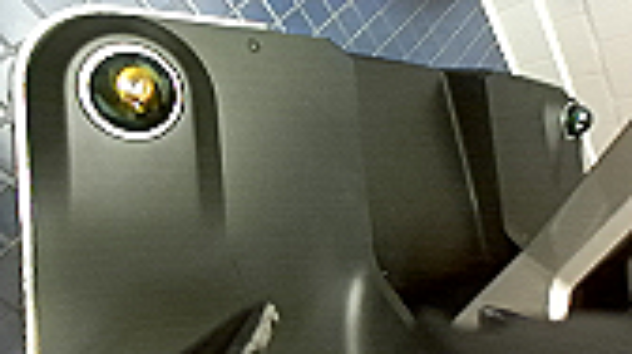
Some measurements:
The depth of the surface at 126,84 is 18 centimeters.
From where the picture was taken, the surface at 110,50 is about 18 centimeters away.
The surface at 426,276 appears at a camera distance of 35 centimeters.
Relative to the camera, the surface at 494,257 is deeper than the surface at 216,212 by 18 centimeters.
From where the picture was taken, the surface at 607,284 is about 18 centimeters away.
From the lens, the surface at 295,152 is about 25 centimeters away.
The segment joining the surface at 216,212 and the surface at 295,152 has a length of 7 centimeters.
